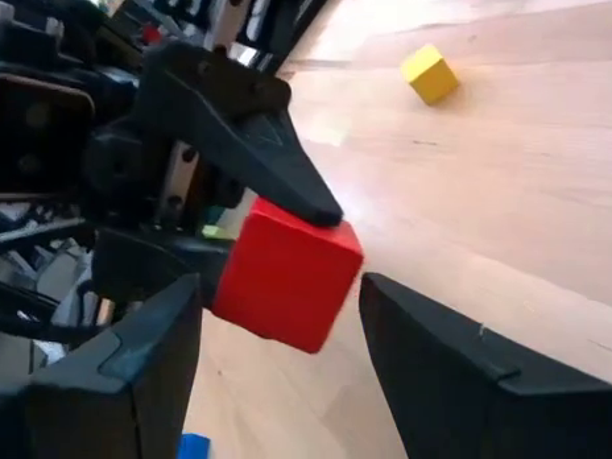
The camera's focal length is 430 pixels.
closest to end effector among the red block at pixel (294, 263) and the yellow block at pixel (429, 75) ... the red block
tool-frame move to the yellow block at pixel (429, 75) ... right 13.0 cm, then up 4.5 cm, then forward 25.4 cm
